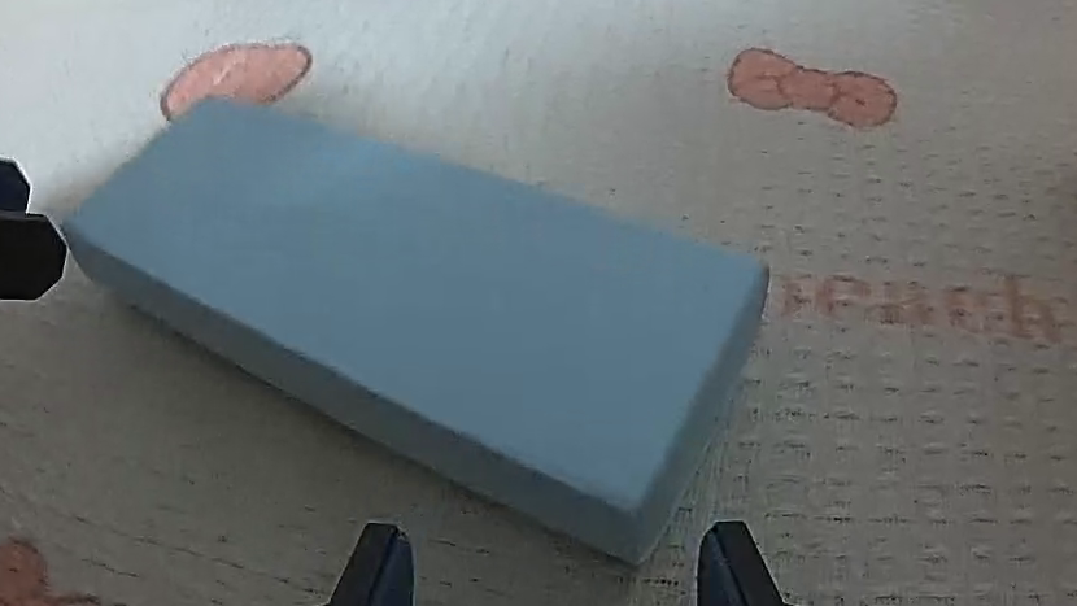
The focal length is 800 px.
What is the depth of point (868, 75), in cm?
23.5
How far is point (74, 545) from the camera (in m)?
0.142
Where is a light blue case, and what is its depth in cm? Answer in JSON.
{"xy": [540, 349], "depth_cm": 13.5}
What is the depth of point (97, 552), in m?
0.141
